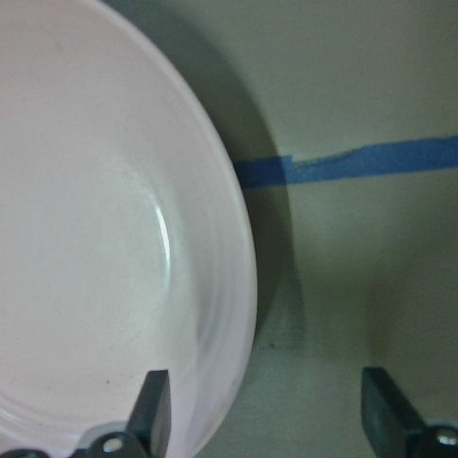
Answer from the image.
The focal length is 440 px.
Along the approach direction, how far is the cream-white plate @ [88, 255] past the fingertips?
Answer: 2.4 centimetres along the approach axis.
Tell me which way, left or right, the TCP should go for the cream-white plate @ [88, 255].
Answer: Left.
Where is the cream-white plate @ [88, 255] vertically relative to where my hand is pointing, in the wrist camera image?
Answer: It's 4.5 centimetres up.
